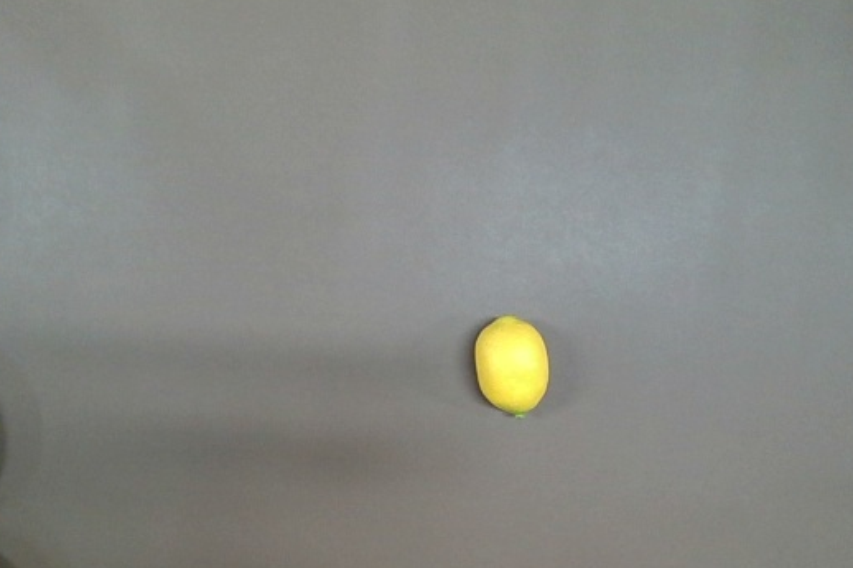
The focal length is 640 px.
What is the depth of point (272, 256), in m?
0.59
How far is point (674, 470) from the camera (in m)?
0.60
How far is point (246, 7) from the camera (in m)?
0.56
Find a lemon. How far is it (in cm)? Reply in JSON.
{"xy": [509, 346], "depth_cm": 54.6}
